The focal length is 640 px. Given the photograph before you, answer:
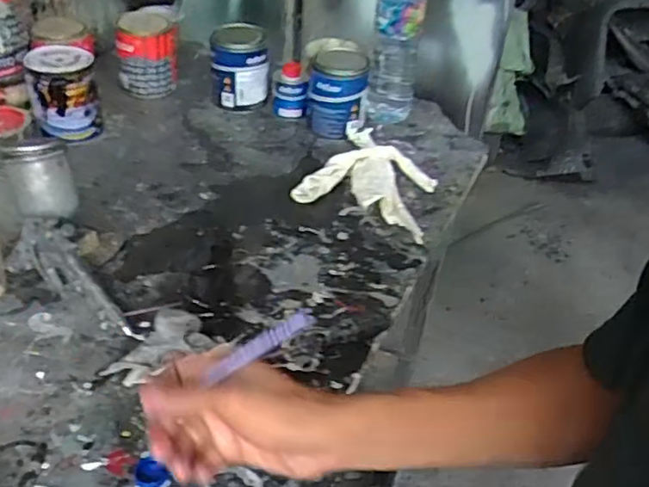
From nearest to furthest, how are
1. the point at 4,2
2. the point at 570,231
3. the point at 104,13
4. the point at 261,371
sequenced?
the point at 261,371, the point at 4,2, the point at 104,13, the point at 570,231

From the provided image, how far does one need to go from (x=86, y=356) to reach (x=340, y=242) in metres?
0.38

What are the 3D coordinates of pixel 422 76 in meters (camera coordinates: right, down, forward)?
(0.324, -0.555, 2.106)

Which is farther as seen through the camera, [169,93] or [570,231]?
[570,231]

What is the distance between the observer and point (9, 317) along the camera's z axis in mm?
771

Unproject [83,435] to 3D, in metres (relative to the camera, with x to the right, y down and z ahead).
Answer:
(-0.245, 0.195, 0.644)

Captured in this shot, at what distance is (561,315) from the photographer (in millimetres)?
2220

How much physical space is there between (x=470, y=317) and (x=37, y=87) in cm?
159.3

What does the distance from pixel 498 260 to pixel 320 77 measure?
149.7cm

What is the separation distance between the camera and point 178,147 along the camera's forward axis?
112.3cm

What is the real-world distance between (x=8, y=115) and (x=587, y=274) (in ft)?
6.61

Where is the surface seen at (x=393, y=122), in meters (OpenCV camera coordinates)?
(0.135, -0.235, 1.233)

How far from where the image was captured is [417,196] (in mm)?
1035

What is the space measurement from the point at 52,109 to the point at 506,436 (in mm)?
906

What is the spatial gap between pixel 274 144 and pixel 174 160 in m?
0.18

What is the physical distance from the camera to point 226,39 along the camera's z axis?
1161 millimetres

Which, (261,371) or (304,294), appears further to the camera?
(304,294)

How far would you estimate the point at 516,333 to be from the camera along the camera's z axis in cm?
214.7

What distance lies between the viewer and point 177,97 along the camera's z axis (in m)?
1.24

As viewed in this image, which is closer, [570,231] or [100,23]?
[100,23]

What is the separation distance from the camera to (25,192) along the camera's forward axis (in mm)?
782

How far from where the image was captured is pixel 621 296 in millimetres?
2290

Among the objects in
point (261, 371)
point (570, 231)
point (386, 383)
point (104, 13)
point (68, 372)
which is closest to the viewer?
point (261, 371)
